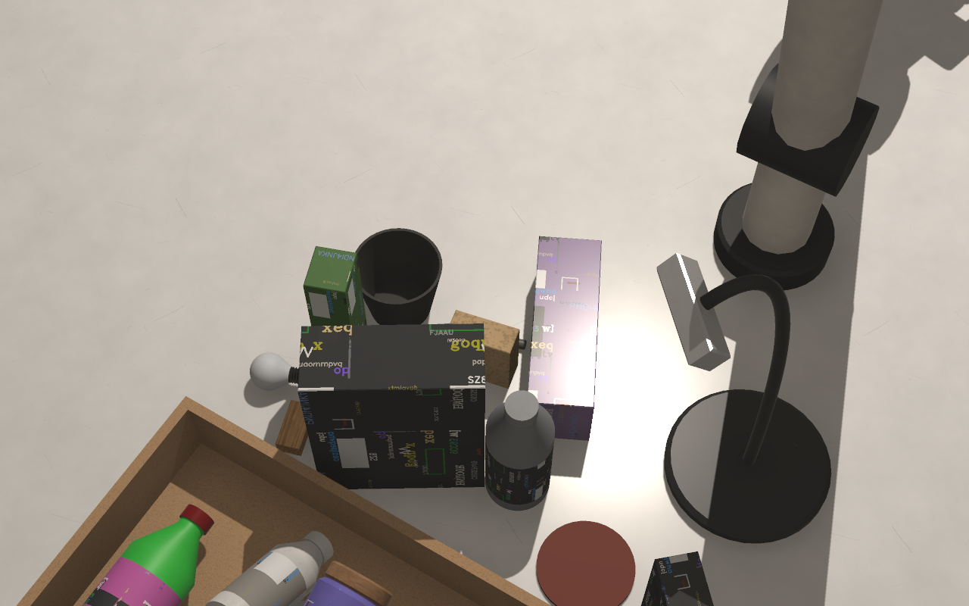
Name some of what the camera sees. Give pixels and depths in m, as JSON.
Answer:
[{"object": "cup", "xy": [399, 276], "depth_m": 1.449}, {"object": "coaster", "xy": [585, 566], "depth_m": 1.287}]

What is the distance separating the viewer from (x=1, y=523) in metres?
1.312

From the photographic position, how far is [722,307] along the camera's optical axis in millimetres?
1442

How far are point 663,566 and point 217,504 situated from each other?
0.456 m

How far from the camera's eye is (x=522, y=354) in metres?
1.411

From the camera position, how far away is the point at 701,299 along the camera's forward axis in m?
1.042

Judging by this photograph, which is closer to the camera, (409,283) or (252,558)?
(252,558)

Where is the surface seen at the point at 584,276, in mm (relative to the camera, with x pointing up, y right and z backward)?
(26, 100, -1376)

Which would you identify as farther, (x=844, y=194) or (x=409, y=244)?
(x=844, y=194)

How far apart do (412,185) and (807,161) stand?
1.486ft

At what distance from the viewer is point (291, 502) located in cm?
132.1

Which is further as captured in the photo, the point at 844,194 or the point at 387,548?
the point at 844,194

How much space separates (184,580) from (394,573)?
0.194m

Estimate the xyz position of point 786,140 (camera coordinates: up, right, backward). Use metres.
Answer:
(0.152, 0.282, -1.277)

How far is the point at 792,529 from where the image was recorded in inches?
50.98

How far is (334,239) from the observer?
1.486 metres

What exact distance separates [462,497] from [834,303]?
45.0cm

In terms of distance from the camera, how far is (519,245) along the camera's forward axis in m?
1.483
